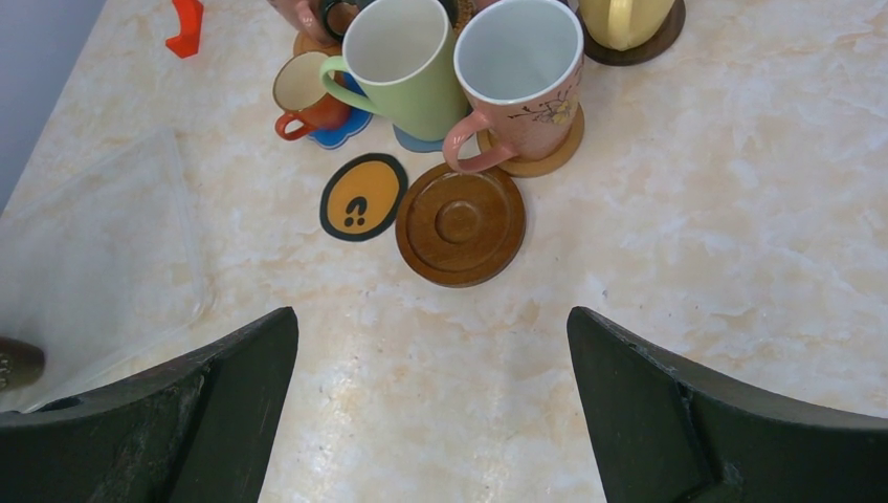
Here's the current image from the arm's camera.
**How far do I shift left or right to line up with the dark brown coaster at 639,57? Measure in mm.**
166 millimetres to the right

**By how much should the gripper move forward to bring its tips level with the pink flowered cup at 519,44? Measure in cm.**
24 centimetres

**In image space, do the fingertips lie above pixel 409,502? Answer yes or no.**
yes

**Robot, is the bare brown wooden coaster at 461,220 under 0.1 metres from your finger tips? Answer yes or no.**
no

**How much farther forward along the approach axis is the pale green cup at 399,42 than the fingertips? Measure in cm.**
28 centimetres

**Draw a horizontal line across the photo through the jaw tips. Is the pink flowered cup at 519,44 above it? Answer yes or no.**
yes

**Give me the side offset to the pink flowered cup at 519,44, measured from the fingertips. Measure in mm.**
58 millimetres to the right

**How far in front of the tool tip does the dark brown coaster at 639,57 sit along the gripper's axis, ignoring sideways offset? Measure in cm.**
28 centimetres

